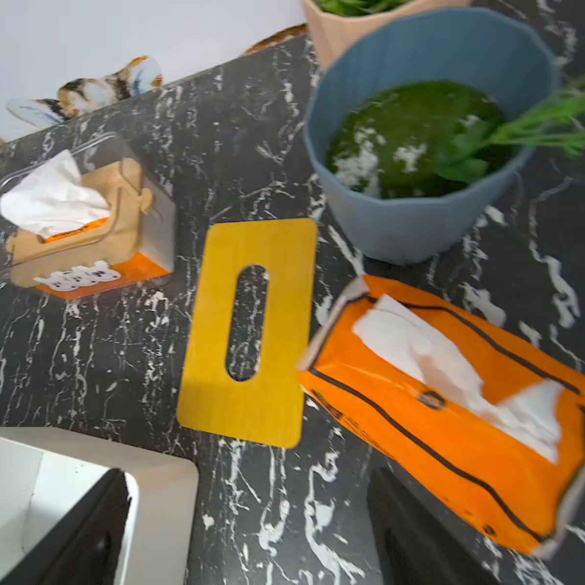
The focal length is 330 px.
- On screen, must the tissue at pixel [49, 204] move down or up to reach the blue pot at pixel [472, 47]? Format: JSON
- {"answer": "up"}
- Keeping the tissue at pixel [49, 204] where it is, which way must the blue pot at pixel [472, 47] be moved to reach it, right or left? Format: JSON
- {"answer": "left"}
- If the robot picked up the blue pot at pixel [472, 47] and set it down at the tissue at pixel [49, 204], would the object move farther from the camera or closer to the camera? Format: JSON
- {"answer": "farther"}
